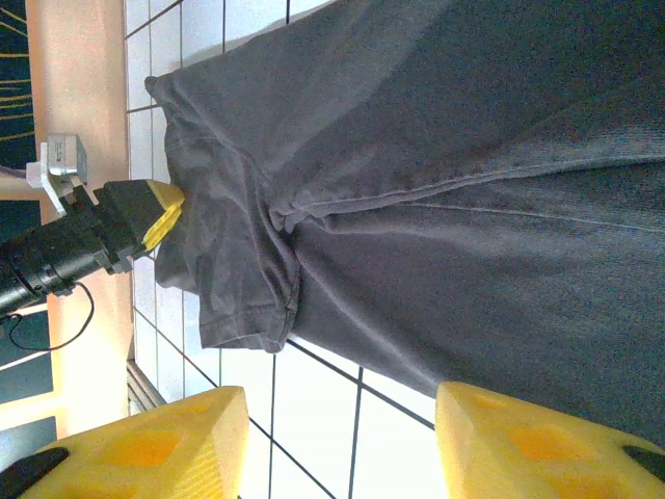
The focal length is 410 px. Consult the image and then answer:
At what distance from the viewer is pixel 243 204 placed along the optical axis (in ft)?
1.090

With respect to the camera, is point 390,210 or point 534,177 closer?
point 534,177

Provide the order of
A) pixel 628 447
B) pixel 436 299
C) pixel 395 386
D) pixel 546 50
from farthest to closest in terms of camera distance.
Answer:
pixel 395 386
pixel 436 299
pixel 546 50
pixel 628 447

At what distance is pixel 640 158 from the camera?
5.27 inches

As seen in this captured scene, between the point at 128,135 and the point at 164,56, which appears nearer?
the point at 164,56

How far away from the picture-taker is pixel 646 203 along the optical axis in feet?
0.451

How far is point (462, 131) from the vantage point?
0.192m

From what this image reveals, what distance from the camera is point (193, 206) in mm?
401

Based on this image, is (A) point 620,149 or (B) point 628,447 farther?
(A) point 620,149

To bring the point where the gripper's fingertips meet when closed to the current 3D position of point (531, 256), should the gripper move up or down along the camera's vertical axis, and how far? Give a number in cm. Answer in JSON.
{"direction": "up", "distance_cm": 3.3}

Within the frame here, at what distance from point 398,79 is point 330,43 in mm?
66

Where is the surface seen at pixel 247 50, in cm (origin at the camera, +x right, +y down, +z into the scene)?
(-6.5, -15.7, 31.5)

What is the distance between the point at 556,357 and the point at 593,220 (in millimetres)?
57

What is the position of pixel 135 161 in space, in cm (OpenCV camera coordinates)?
(-28.3, -13.3, 58.7)

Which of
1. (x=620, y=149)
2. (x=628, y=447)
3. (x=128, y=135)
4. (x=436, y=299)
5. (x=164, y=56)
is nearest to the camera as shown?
(x=628, y=447)

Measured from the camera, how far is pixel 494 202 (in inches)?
7.01

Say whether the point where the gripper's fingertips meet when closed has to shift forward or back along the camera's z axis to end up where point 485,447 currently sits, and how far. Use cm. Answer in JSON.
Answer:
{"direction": "back", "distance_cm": 2.9}

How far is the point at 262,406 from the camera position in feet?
1.209

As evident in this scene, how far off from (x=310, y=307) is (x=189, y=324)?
248 millimetres

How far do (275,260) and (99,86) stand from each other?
0.503 m

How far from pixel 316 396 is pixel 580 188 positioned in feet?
0.746

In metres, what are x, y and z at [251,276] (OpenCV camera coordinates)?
(-0.067, 0.018, 0.343)

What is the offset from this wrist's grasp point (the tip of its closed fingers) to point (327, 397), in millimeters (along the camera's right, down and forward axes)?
(-5, 69, 202)

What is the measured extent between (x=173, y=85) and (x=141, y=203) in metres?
0.111

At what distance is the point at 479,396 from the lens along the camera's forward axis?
0.081 metres

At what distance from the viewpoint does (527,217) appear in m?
0.169

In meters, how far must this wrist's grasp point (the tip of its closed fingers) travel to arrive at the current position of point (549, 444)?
0.042
